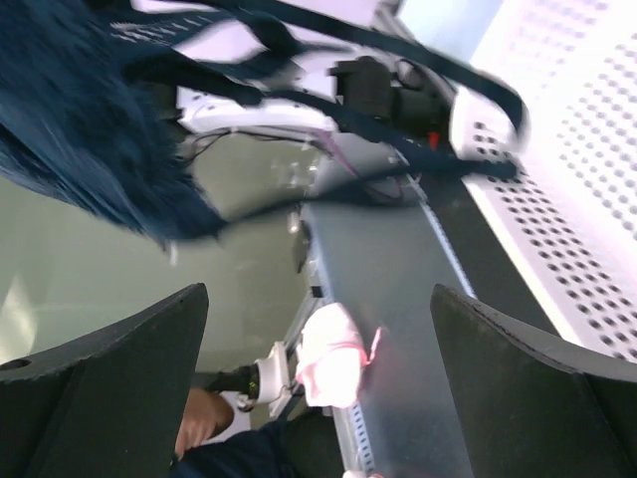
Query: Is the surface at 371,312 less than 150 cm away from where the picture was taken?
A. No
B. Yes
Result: B
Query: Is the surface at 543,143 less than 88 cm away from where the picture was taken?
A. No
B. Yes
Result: B
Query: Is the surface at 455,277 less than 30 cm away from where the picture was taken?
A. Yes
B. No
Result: B
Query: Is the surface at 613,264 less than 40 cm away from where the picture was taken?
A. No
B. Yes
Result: B
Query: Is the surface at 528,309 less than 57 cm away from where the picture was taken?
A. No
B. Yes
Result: B
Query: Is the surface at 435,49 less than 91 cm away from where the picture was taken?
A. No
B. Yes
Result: B
